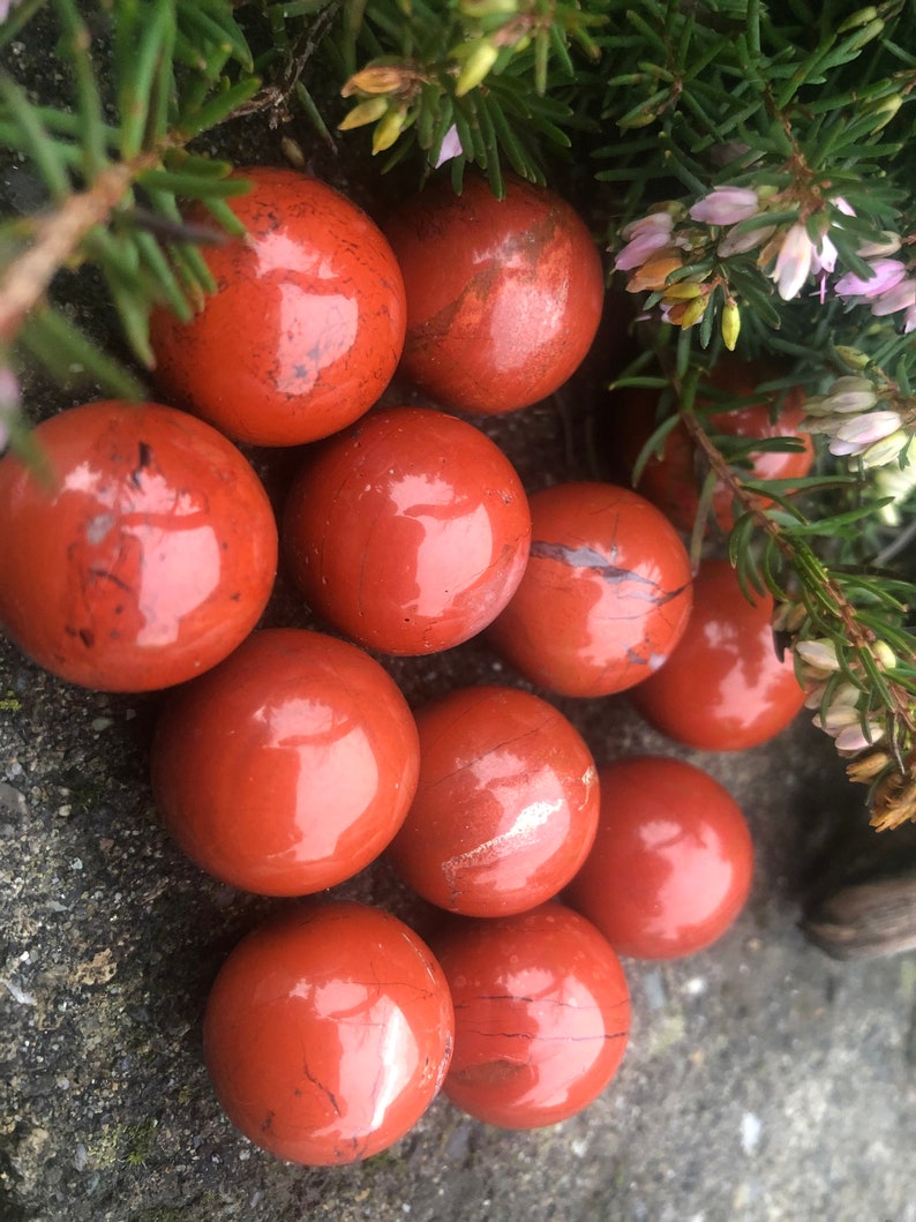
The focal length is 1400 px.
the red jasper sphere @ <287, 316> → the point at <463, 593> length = 31 mm
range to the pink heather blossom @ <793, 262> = 119 mm
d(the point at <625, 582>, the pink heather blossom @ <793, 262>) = 44 mm
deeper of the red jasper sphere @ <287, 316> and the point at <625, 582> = the point at <625, 582>
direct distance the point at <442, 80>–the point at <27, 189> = 42 mm
